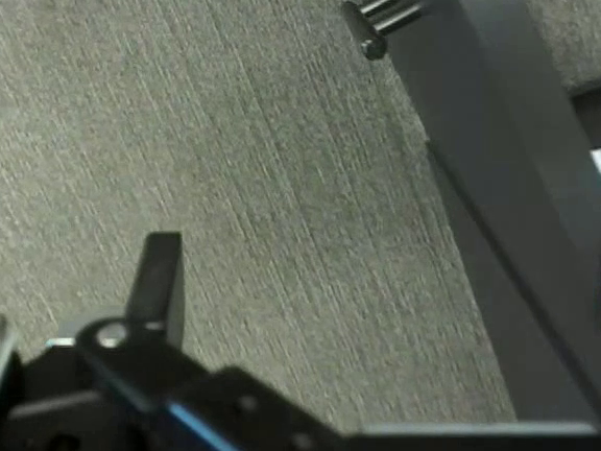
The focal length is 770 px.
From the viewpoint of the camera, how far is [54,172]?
1.102m

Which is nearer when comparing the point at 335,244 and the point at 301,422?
the point at 301,422

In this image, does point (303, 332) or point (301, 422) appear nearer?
point (301, 422)

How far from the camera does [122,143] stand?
3.559 ft

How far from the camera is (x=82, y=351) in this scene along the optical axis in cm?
11.0

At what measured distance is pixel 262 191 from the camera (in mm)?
1108

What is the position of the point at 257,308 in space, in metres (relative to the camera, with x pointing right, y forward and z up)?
(-0.067, 1.179, -0.126)

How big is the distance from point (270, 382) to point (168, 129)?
43.6cm

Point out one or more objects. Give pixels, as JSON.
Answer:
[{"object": "black handle", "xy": [365, 27]}]

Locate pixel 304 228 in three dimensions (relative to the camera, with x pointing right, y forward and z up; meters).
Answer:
(0.004, 1.127, -0.003)

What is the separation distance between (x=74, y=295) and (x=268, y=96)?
438 millimetres

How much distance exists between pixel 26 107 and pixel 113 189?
16.9 centimetres

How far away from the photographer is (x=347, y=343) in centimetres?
119.7

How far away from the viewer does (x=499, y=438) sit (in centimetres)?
9.8

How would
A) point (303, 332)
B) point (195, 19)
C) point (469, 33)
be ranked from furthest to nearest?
point (303, 332)
point (195, 19)
point (469, 33)

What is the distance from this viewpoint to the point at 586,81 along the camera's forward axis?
1.029 m

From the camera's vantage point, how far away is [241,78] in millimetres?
1048

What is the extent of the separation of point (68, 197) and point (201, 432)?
1.084m
